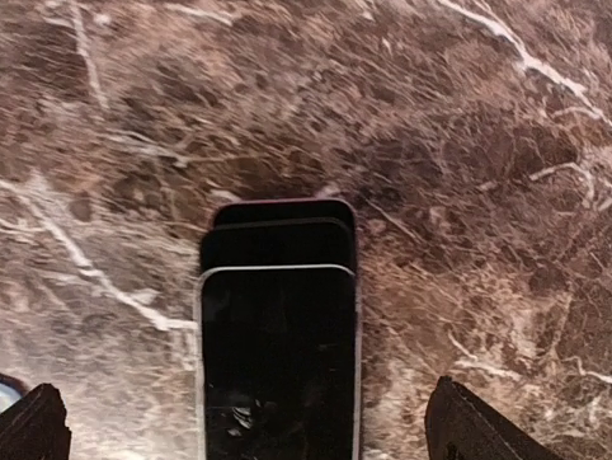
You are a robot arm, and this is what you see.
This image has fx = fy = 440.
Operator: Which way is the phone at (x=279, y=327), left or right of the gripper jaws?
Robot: Right.
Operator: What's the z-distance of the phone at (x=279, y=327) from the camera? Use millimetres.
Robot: 188 mm.
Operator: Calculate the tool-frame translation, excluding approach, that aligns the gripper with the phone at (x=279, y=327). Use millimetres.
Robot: Right 14 mm; down 47 mm.
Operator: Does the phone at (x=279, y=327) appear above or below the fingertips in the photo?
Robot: Above.
